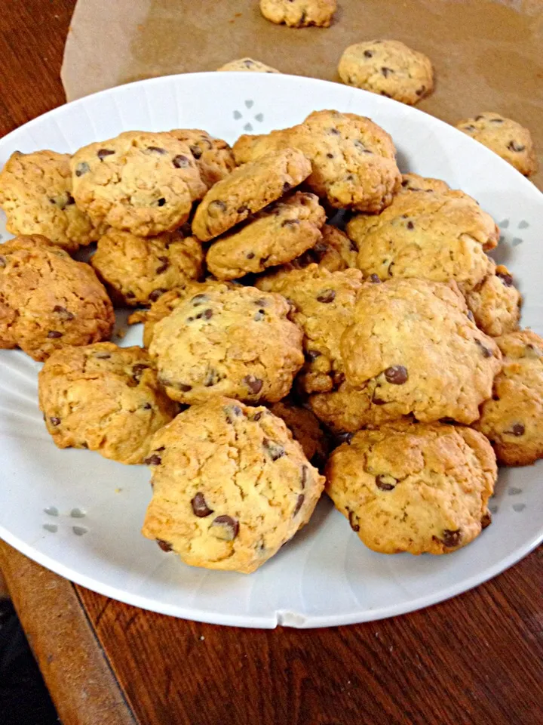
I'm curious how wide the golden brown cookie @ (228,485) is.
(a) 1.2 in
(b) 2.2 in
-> b
